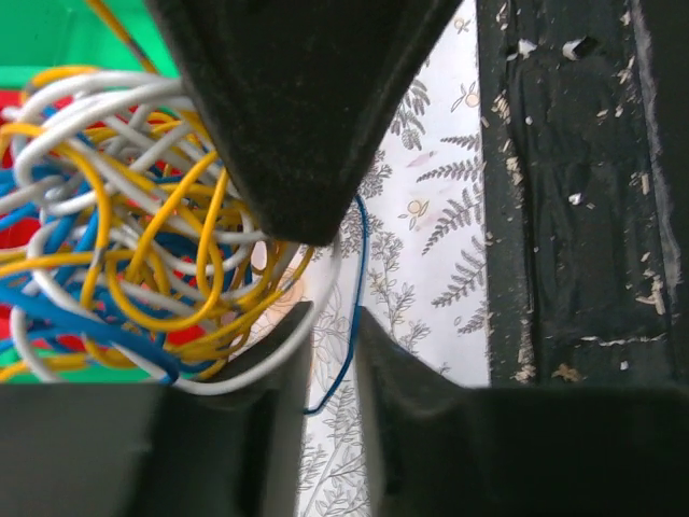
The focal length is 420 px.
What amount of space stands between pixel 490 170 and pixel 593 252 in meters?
0.07

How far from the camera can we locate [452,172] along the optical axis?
0.24 m

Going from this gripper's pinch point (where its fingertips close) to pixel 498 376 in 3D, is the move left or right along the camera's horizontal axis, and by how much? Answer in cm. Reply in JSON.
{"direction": "right", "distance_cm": 8.8}

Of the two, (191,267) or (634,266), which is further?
(634,266)

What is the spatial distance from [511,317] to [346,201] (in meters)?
0.19

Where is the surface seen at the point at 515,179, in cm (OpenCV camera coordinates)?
(10.3, -4.8, 24.2)

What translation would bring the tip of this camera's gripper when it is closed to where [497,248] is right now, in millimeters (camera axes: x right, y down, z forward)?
(92, -26, 87)

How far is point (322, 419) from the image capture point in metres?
0.23

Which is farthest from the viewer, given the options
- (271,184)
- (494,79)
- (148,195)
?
(494,79)

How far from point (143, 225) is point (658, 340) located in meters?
0.24

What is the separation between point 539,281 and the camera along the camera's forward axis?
0.749ft

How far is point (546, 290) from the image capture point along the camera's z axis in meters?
0.23

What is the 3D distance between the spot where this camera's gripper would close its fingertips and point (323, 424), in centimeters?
10.2

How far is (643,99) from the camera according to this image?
23.0 centimetres

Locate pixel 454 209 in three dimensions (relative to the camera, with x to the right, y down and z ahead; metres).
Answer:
(0.067, -0.030, 0.237)

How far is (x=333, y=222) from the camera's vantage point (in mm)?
69

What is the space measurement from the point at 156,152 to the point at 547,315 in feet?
0.69

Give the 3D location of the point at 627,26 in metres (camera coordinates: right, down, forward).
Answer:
(0.168, -0.136, 0.240)

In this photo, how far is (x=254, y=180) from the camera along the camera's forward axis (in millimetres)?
61

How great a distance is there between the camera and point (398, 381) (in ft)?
0.27

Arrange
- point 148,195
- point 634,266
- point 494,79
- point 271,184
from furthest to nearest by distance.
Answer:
point 494,79, point 634,266, point 148,195, point 271,184

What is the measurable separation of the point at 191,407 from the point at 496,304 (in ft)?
0.74

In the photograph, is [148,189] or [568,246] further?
[568,246]

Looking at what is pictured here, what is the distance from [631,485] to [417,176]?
0.23 meters

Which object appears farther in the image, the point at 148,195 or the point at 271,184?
the point at 148,195

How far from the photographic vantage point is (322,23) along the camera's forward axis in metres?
0.05

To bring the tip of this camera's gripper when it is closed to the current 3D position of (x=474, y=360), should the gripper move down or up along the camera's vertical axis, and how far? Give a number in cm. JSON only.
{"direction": "down", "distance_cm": 3.3}
